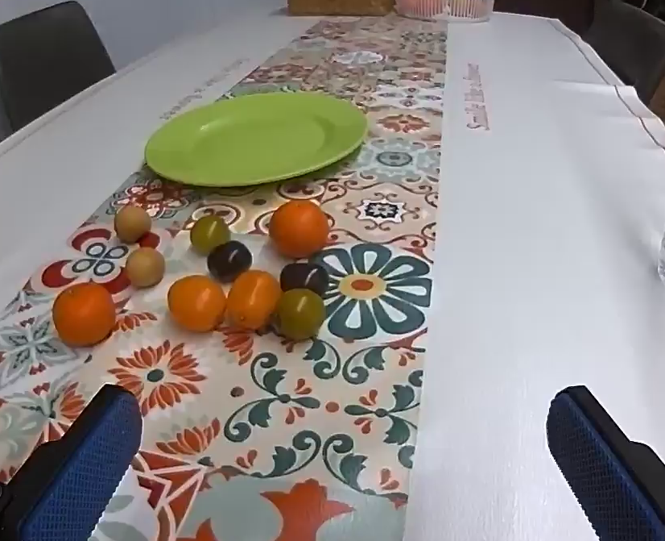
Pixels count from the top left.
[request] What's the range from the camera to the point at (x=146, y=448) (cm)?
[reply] roughly 22.2 centimetres
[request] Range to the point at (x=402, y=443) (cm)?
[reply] roughly 22.1 centimetres
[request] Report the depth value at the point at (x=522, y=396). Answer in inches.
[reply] roughly 9.3 inches
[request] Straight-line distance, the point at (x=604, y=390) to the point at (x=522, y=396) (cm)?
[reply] roughly 4.8 centimetres
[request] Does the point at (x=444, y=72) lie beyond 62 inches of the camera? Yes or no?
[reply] no
